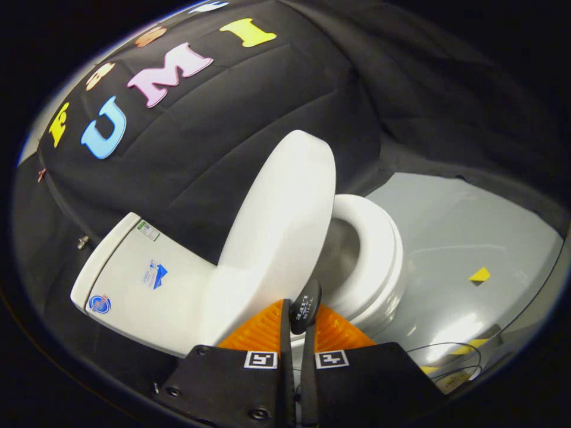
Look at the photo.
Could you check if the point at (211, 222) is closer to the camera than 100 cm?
Yes.
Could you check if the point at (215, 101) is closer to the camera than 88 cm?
Yes.
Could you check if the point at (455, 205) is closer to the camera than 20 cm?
No.
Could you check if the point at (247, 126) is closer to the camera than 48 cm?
No.
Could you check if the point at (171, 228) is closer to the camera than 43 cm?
No.
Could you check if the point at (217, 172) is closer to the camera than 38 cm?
No.
